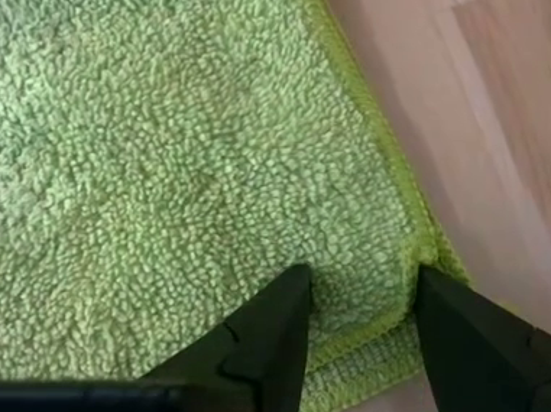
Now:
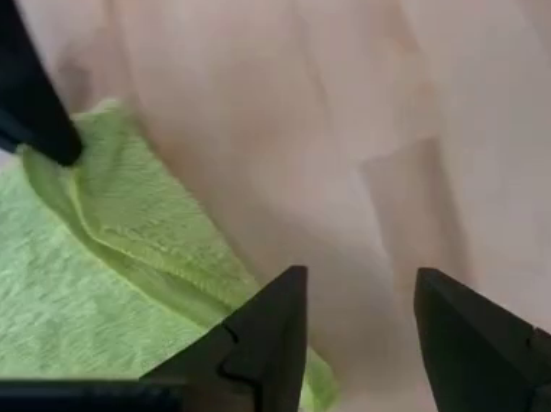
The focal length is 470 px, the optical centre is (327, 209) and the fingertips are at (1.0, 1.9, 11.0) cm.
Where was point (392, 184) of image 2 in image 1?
[505, 41]
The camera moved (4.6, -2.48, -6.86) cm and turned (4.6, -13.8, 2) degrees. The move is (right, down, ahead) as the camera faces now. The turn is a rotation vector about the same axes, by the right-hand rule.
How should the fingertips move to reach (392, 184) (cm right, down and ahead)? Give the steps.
Same point in image 1: (505, 41)
Lens distortion: small
Corrected for the turn = (505, 41) rotated by (-4.6, 13.8, -2) degrees = (637, 55)
Disparity in x = 637 − 392 = 245 px
Pixels from centre = 637 − 327 = 310 px
Depth = (focal length × move right − pixels from centre × move ahead) ÷ disparity = (470 × 4.6 − 310 × (-6.86)) ÷ 245 = (2162 − (-2126.6)) ÷ 245 = 4288.6 ÷ 245 = 17.5 cm
Right of the camera = (x − centre x) × depth ÷ focal length = (392 − 327) × 17.5 ÷ 470 = 2.4 cm
Down from the camera = (y − centre y) × depth ÷ focal length = (184 − 209) × 17.5 ÷ 470 = -0.9 cm
From the fingertips = (right, down, depth) − fingertips = (2.4, -0.9, 17.5) − (1.0, 1.9, 11.0) = (1.4, -2.8, 6.5) cm
Would the fingertips close on that exact spot? no
